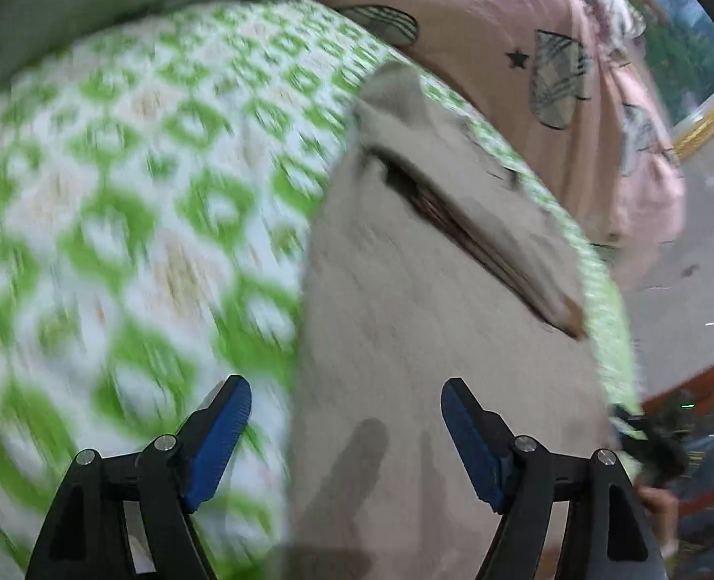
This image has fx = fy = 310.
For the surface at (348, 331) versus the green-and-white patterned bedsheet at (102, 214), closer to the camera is the green-and-white patterned bedsheet at (102, 214).
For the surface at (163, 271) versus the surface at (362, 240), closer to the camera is the surface at (163, 271).
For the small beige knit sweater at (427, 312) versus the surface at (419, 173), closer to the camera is the small beige knit sweater at (427, 312).
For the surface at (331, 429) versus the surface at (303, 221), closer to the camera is the surface at (331, 429).
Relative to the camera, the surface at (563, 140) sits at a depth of 45.8 cm.
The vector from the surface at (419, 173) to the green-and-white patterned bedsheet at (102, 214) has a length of 20.9 cm.
